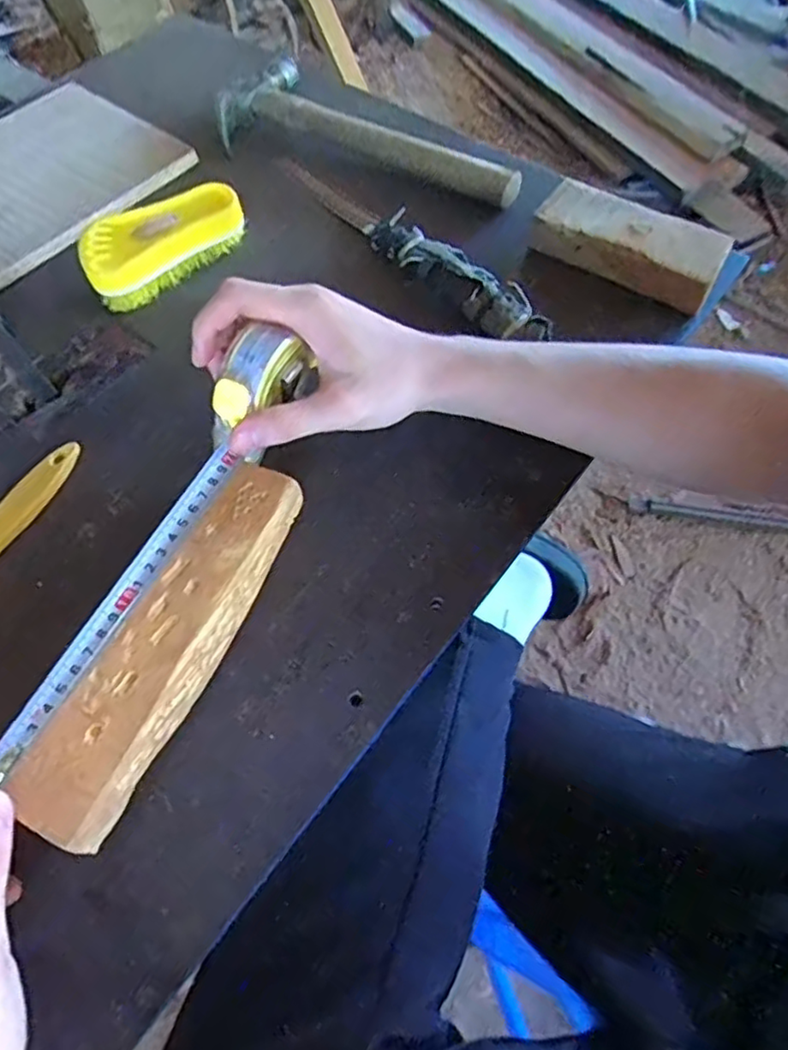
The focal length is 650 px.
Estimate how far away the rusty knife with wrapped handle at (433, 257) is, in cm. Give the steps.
Opposite edges: (292, 161), (521, 339)
Physical size across the view ≈ 22.4 cm
Size in the image = √((521 - 292)² + (339 - 161)²) = 290 px
Distance from the camera = focal length · physical size / size in the image = 650 · 22.4 / 290 = 50.2 cm
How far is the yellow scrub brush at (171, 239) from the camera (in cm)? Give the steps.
Opposite edges: (84, 275), (245, 221)
Physical size across the view ≈ 12.8 cm
Size in the image = √((245 - 84)² + (275 - 221)²) = 170 px
Distance from the camera = focal length · physical size / size in the image = 650 · 12.8 / 170 = 48.9 cm
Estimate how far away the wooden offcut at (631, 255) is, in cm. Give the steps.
Opposite edges: (541, 204), (715, 279)
Physical size across the view ≈ 14.2 cm
Size in the image = √((715 - 541)² + (279 - 204)²) = 189 px
Distance from the camera = focal length · physical size / size in the image = 650 · 14.2 / 189 = 48.8 cm
